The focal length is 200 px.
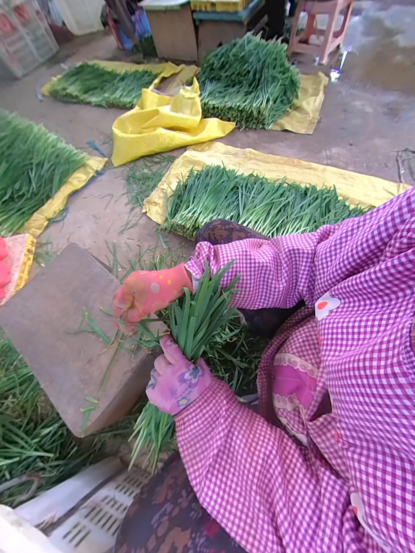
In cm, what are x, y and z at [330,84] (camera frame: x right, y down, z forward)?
(76.1, -118.5, 126.2)

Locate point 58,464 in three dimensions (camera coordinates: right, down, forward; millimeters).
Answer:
(-398, 500, 544)

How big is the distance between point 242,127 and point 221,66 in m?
0.331

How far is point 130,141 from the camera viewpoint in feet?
3.316

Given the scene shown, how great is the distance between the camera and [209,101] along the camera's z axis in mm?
1102

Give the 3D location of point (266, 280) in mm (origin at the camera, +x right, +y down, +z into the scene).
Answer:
(94, 6, 324)

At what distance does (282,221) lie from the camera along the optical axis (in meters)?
0.697

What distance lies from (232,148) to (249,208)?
541 millimetres

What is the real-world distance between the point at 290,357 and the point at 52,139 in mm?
1435

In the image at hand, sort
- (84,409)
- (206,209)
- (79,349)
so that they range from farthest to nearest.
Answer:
(206,209), (79,349), (84,409)

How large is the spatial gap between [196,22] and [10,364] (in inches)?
77.49

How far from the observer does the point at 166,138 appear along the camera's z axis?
1013mm

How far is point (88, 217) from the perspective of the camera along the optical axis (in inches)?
37.57

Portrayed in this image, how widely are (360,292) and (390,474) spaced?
0.501ft

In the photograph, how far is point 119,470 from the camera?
0.524 m

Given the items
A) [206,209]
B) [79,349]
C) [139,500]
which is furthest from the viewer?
[206,209]

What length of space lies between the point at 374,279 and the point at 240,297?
6.77 inches

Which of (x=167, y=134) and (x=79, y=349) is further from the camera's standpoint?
(x=167, y=134)

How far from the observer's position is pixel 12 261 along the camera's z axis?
0.849m

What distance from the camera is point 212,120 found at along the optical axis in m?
1.098

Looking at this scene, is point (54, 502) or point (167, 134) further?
point (167, 134)

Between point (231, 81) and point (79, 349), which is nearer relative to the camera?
point (79, 349)

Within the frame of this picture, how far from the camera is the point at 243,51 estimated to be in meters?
1.084
